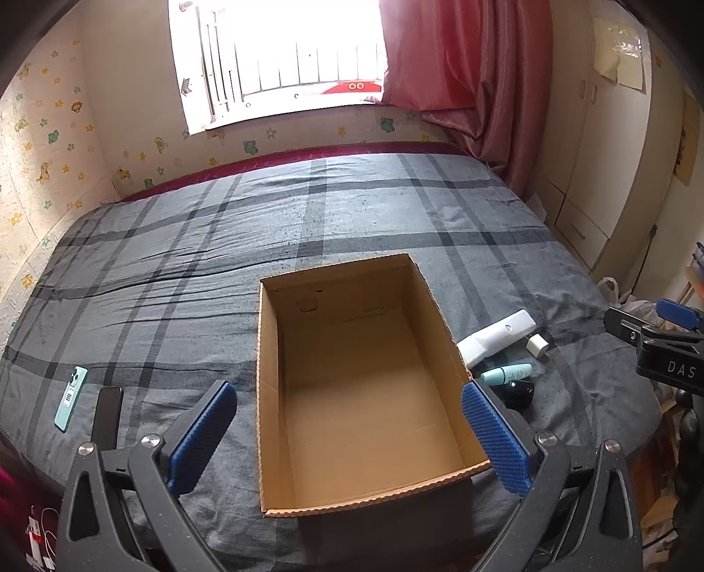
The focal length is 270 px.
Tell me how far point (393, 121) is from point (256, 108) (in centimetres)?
89.7

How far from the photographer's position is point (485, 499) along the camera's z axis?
23.9 cm

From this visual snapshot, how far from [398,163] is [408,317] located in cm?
68.9

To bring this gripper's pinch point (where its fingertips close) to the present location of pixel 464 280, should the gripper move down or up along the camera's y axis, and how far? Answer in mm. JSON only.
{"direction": "up", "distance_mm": 83}

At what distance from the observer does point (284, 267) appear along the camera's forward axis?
55.1 centimetres

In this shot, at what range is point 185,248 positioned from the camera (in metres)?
0.649

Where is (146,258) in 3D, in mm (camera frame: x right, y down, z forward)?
(-598, -137, 640)

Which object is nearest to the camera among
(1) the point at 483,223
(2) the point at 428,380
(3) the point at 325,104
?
(2) the point at 428,380

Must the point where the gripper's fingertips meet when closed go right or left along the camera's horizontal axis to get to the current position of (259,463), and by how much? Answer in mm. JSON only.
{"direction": "left", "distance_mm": 78}

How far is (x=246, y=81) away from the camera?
127.8 centimetres

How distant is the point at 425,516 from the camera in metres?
0.240

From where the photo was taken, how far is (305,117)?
42.71 inches

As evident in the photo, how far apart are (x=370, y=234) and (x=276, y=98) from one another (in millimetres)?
1577

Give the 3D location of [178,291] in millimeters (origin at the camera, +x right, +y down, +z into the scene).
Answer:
(-387, -31, 538)

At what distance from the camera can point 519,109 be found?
881 mm

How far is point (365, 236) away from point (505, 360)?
39.9 centimetres

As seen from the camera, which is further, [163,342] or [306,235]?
[306,235]

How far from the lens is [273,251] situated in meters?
0.597

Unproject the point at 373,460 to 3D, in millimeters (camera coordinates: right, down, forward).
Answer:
(33, 196, 301)

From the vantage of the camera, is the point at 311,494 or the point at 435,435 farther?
the point at 435,435

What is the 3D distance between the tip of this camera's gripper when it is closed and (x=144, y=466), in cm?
9.9

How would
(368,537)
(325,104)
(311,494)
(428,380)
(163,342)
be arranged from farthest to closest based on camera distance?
1. (325,104)
2. (163,342)
3. (428,380)
4. (311,494)
5. (368,537)

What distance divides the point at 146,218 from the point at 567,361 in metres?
1.319

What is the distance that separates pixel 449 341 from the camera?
0.285 m

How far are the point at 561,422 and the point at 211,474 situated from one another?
1.648 feet

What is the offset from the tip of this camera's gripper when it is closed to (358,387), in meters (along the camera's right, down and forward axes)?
(0.016, 0.082, 0.239)

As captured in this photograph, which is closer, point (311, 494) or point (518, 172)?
point (311, 494)
